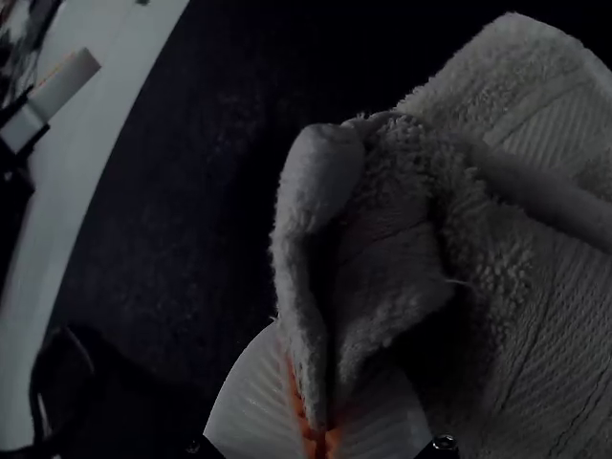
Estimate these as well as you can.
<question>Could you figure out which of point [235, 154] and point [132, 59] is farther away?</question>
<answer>point [132, 59]</answer>
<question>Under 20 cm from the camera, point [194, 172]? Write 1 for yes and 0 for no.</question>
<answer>0</answer>
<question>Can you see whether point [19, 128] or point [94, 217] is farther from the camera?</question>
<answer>point [94, 217]</answer>
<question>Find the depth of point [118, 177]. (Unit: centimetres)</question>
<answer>approximately 39.8 cm</answer>
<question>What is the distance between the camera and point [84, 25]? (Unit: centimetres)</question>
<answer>approximately 68.1 cm</answer>
